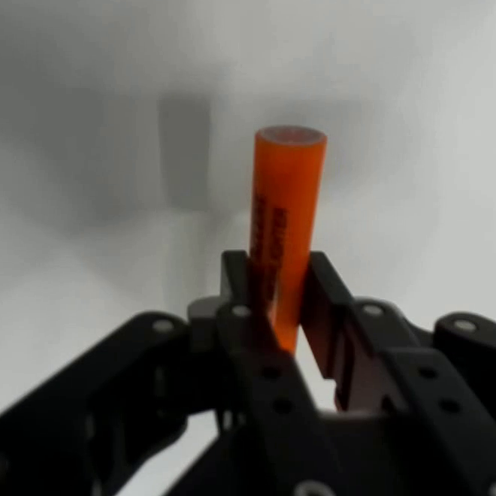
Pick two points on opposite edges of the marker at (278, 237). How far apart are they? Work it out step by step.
Real size ≈ 1.7 cm
Opposite edges: (250, 233), (311, 242)
Apparent size = √((311 - 250)² + (242 - 233)²) = 62 px
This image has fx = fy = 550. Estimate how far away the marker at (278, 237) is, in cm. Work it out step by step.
Depth = focal length · real size / apparent size = 550 · 1.7 / 62 = 15.1 cm
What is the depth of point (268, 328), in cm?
12.1
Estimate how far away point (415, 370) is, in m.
0.098
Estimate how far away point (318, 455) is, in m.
0.076
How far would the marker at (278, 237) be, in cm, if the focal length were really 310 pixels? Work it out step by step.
Depth = focal length · real size / apparent size = 310 · 1.7 / 62 = 8.5 cm
